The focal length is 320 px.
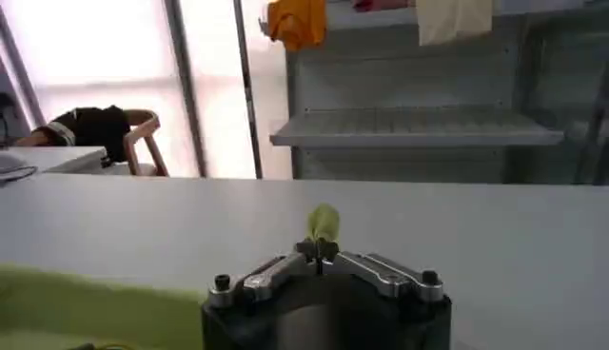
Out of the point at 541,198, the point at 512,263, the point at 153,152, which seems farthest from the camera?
the point at 153,152

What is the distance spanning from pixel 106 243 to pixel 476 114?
1.22m

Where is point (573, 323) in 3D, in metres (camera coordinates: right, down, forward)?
(0.207, 0.111, 0.243)

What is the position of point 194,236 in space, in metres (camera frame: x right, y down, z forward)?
(-0.147, 0.071, 0.407)

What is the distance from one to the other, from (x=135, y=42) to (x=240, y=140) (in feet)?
2.69

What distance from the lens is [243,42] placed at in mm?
915

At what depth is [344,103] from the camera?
138.0 cm

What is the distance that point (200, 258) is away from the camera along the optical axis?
36.0cm

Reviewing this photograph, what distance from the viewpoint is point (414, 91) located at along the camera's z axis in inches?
51.19

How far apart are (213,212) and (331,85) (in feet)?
3.40

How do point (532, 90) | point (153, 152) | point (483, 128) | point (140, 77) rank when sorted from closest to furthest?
point (483, 128) < point (532, 90) < point (153, 152) < point (140, 77)

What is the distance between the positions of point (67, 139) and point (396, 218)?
1820 mm

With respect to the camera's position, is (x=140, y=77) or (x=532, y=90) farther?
(x=140, y=77)

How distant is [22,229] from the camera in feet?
1.50

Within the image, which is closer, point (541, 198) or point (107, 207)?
point (541, 198)

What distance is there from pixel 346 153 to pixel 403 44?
0.50m

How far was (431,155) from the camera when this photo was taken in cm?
134.5

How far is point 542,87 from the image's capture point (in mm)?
1156

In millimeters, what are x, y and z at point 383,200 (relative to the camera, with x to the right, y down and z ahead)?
(110, 28, 461)

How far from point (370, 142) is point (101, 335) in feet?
2.97

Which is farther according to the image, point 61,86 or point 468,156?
point 61,86

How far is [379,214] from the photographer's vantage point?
42.3 cm

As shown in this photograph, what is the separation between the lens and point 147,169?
1.71 meters
